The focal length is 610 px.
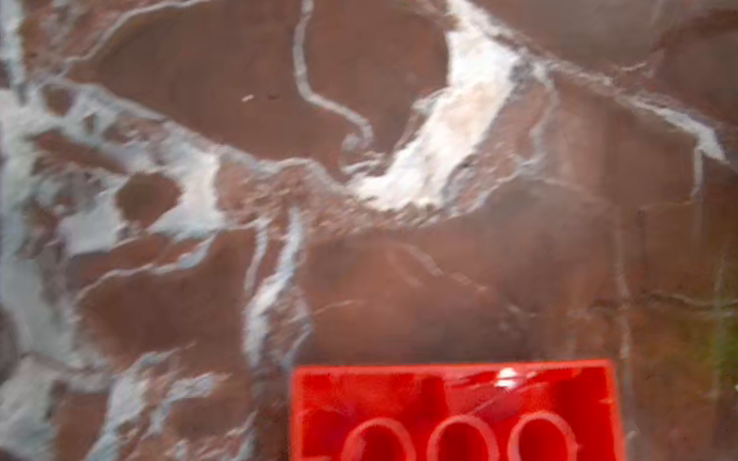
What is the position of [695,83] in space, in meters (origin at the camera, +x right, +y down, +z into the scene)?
(0.093, -0.039, 0.174)

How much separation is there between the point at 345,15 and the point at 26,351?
107 millimetres

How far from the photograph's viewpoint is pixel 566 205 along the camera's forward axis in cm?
15.7

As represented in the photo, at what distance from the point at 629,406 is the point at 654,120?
0.074 metres

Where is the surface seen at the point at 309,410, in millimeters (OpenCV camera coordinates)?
(-11, 31, 114)

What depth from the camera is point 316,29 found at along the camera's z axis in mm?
161

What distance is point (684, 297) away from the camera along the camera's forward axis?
154 mm

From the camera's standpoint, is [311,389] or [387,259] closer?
[311,389]

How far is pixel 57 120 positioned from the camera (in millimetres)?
144

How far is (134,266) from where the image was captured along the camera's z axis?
137 millimetres

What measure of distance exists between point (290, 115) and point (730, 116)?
0.123m

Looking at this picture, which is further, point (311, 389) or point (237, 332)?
point (237, 332)

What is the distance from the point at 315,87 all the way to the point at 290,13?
2.1 cm

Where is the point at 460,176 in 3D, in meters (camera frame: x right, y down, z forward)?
(0.023, -0.012, 0.155)

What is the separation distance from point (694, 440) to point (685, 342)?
0.022 m

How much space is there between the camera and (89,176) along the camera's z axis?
142 millimetres

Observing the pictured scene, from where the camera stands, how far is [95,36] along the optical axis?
0.152m

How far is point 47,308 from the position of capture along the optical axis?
0.433 ft

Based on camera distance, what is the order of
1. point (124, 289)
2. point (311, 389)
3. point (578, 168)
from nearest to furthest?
point (311, 389), point (124, 289), point (578, 168)

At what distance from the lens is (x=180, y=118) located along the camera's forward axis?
0.149 m

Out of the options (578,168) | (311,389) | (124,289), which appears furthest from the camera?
(578,168)

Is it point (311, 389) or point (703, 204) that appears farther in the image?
point (703, 204)

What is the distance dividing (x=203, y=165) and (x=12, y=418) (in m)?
0.064
